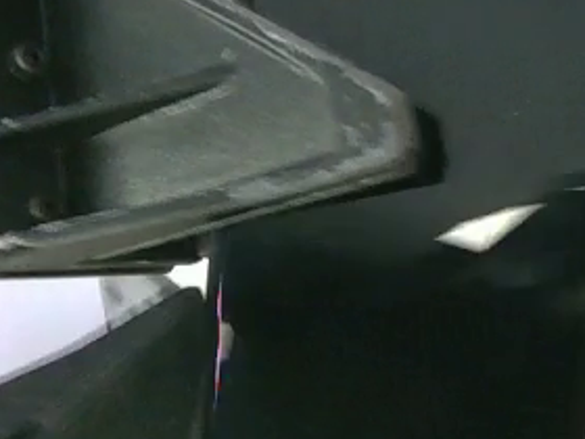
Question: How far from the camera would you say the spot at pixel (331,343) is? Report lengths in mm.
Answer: About 140mm from the camera.

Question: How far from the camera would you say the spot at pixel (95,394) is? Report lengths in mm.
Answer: About 101mm from the camera.

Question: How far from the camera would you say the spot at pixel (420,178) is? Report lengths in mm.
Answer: About 131mm from the camera.

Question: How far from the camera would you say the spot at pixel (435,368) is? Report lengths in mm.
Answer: About 135mm from the camera.

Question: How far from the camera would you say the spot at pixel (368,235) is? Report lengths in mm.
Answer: About 136mm from the camera.

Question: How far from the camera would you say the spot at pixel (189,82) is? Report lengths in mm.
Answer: About 147mm from the camera.

